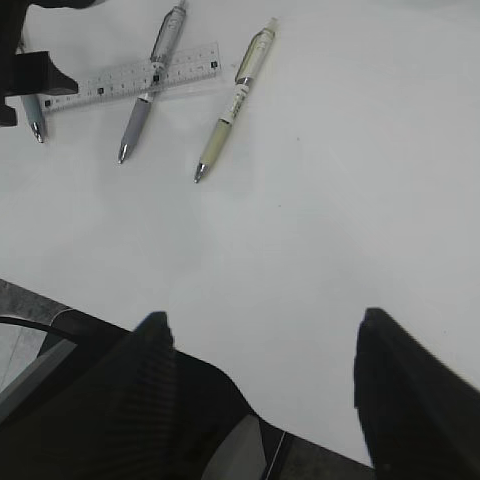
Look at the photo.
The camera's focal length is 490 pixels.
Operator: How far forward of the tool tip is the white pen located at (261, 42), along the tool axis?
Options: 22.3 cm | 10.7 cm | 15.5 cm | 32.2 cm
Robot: 32.2 cm
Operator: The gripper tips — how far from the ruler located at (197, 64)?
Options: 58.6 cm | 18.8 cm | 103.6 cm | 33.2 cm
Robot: 33.2 cm
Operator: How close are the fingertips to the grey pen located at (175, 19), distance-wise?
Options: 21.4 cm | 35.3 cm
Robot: 35.3 cm
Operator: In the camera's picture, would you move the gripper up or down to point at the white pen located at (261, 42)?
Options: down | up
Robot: up
